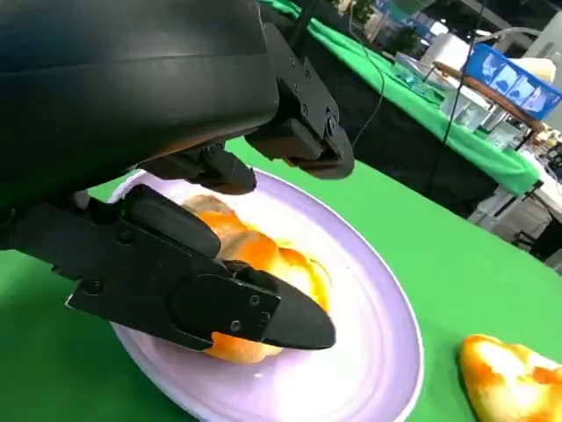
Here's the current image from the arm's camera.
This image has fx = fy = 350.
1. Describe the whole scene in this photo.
A black robotic gripper reaches over a pale pinkish plate holding golden-brown bread on a green surface. Another piece of bread lies on the green surface to the right. In the background, a second table with a green cloth holds a blue basket and some clear containers.
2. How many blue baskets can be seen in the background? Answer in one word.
One
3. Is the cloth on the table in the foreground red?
No, the cloth is green.
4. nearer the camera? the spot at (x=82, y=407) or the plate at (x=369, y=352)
the spot at (x=82, y=407)
